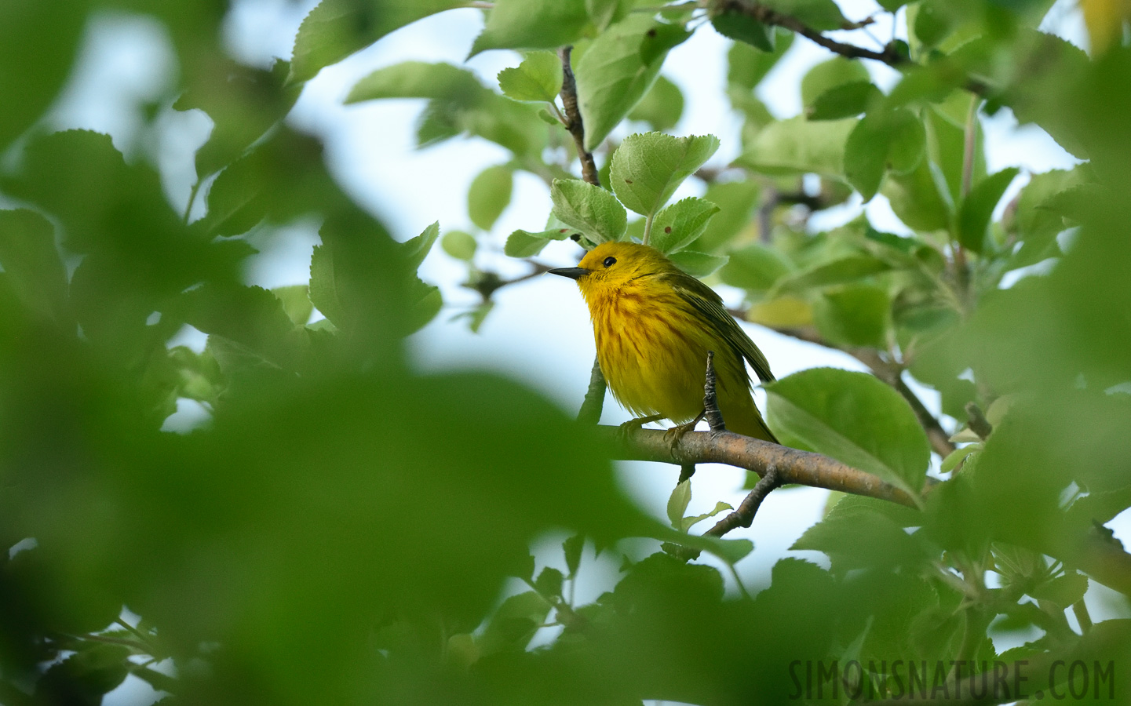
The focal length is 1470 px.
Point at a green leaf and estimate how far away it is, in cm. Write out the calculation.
Location: (851, 423)
Edge pixels: (768, 384), (928, 460)
Span in the image = √((928 − 768)² + (460 − 384)²) = 177 px
Physical span ≈ 6.5 cm
Depth = focal length × physical span / span in the image = 1470 × 6.5 / 177 = 54.0 cm
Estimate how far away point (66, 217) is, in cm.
39.6
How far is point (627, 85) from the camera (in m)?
0.701
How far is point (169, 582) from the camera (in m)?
0.391
